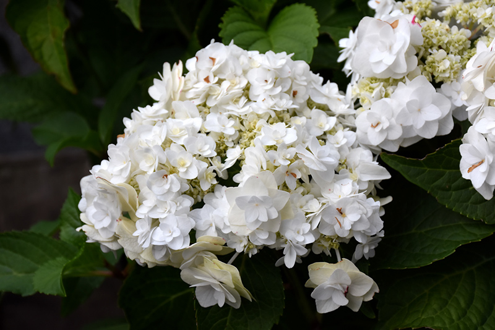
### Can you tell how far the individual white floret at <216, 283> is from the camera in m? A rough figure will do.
0.31

